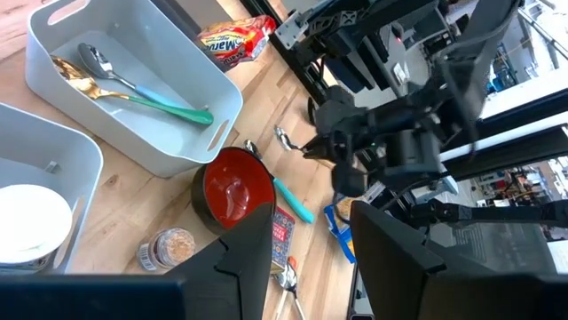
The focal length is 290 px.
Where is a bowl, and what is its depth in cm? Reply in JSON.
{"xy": [232, 186], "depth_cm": 38.4}
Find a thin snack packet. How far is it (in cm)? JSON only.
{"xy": [235, 40], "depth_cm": 38.5}
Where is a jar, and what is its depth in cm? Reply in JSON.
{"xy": [169, 249], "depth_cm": 27.1}
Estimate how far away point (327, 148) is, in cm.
47.2
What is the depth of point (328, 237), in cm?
56.5
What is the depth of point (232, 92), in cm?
38.4
